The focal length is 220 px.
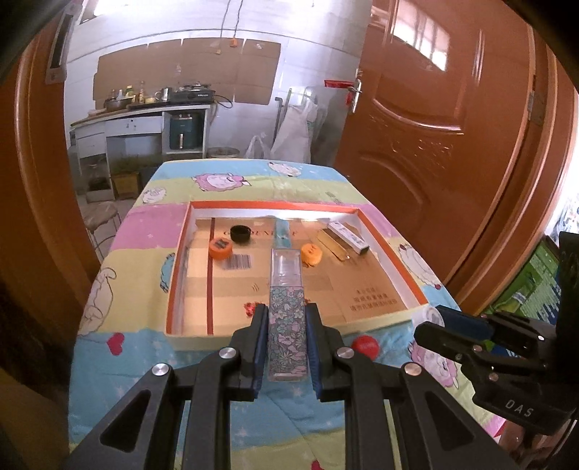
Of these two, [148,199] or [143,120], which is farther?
[143,120]

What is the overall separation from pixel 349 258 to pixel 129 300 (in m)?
0.301

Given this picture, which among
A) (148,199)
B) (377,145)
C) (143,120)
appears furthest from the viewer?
(143,120)

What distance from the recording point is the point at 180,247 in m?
0.248

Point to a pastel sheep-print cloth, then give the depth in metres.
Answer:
[119,361], 0.147 metres

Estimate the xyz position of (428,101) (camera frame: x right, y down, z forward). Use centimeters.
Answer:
(46.5, -49.8, 49.3)

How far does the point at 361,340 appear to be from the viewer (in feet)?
0.694

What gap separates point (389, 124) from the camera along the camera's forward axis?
69.9 cm

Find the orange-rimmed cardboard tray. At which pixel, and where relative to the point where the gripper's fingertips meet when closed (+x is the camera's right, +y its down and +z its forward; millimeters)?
[408, 277], offset (170, 1, 147)

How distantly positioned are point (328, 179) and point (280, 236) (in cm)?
35.1

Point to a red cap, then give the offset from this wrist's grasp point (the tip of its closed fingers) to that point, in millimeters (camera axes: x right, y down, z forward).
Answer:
(364, 344), offset (80, 60, 76)

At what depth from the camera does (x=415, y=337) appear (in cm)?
13.0

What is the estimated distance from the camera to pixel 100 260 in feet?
3.161

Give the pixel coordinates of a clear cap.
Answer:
(286, 267)

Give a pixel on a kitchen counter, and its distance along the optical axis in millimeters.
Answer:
[145, 119], 1110 millimeters

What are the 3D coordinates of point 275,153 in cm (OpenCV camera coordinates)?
(-9.0, -72.2, 150.3)

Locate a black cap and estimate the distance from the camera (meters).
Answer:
(240, 232), 0.314 meters

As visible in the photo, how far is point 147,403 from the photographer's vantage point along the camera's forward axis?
0.052 m

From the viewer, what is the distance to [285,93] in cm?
169.0

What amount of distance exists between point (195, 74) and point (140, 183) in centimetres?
107.4

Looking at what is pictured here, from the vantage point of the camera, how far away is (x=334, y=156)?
4.971ft

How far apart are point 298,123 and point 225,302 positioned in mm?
1418

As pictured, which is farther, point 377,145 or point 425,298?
point 377,145
